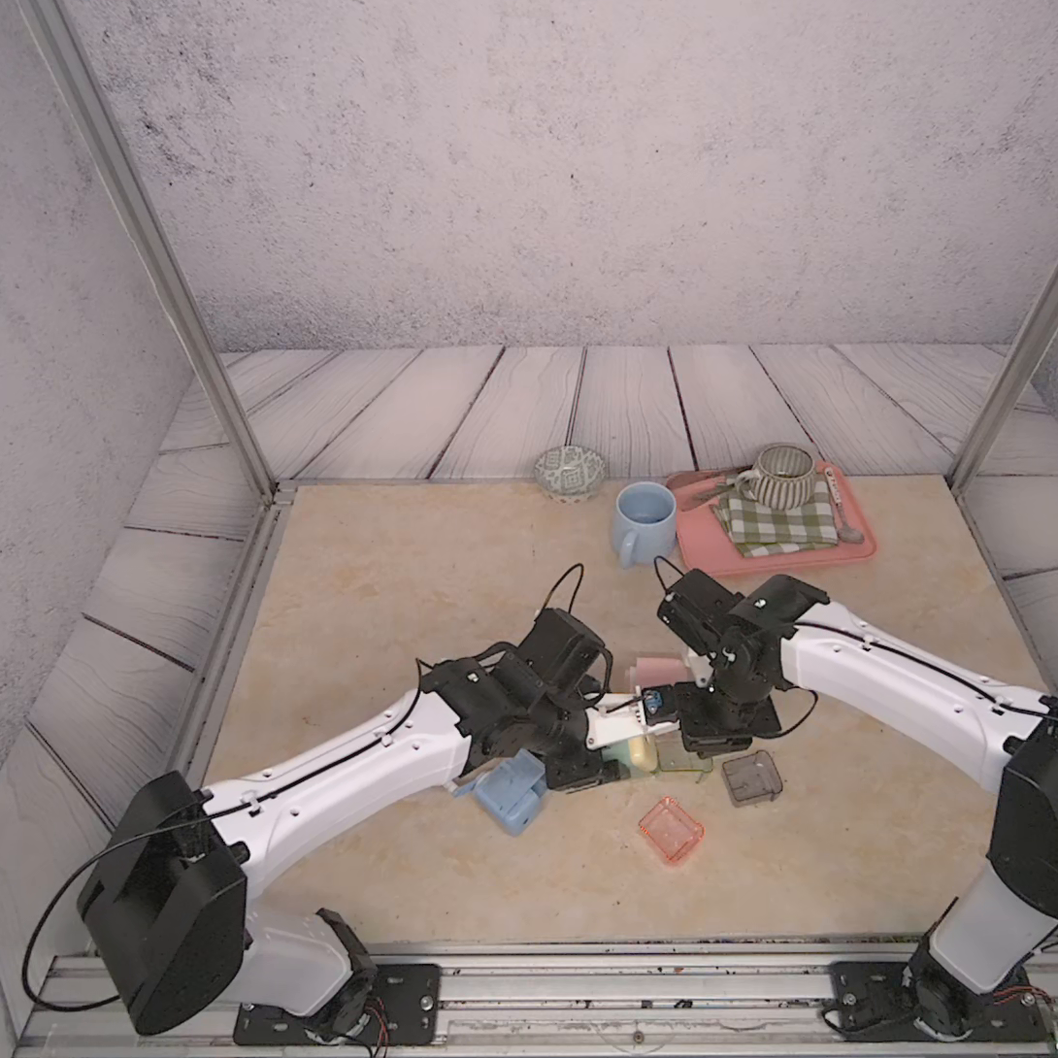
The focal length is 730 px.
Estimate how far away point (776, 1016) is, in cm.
74.7
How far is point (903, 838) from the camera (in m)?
0.858
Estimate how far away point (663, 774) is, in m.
0.787
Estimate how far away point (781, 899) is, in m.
0.819
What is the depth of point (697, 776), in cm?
79.8
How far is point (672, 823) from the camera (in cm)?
86.9
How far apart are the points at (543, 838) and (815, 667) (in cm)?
44.9
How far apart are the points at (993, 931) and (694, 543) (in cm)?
66.2
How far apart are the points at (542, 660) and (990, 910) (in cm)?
39.4
